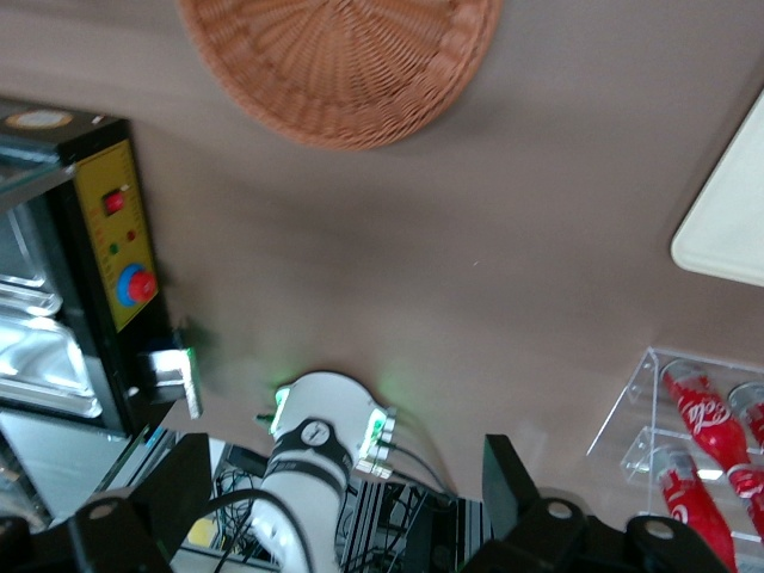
The left/right gap between the gripper fingers and the basket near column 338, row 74 measures 3 centimeters to the left.
In the pointing direction, the distance still to close between the jaws and the basket is 36 centimeters.
